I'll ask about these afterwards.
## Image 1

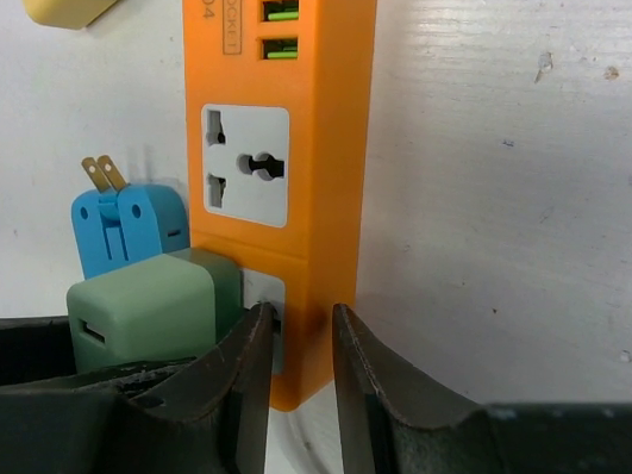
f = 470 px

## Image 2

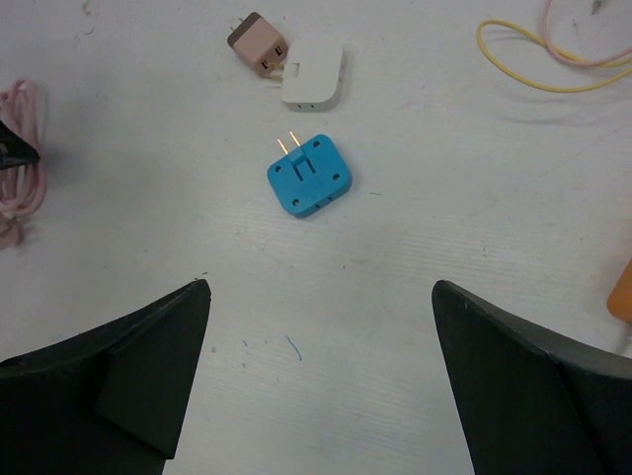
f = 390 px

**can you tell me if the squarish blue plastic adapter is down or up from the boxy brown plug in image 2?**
down

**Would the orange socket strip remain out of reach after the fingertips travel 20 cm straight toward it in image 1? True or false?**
false

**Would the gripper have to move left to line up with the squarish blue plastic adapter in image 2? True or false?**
true

